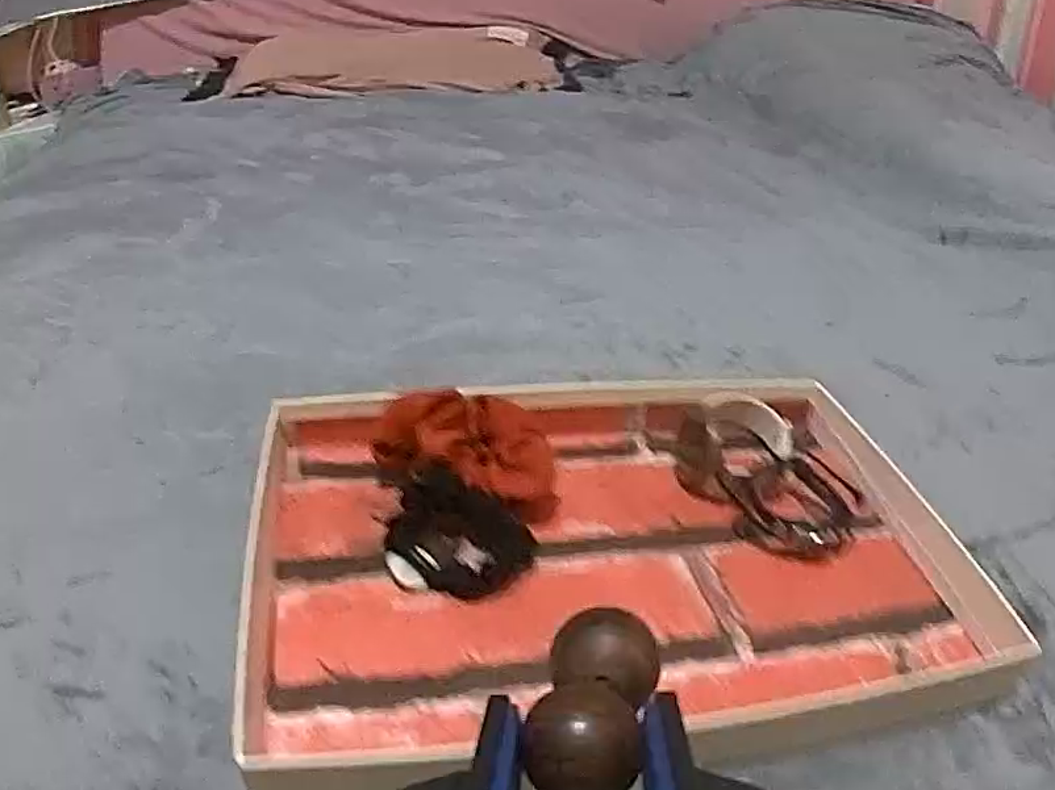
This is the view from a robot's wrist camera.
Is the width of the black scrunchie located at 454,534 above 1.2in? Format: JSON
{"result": true}
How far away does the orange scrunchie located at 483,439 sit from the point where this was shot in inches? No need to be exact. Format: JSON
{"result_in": 16}
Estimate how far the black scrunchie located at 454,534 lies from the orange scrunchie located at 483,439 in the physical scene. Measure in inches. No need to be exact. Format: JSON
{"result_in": 3}
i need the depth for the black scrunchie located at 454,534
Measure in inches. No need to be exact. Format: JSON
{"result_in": 15}
